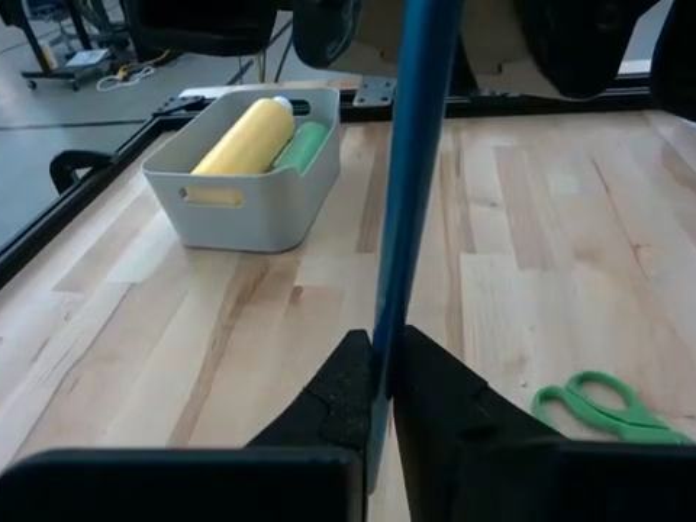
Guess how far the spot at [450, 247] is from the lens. 0.400 m
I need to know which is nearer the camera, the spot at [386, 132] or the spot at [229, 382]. the spot at [229, 382]
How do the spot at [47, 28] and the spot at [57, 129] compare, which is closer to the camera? the spot at [57, 129]
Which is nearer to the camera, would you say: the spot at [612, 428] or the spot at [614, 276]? the spot at [612, 428]
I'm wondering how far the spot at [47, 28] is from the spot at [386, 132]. 5.827 m
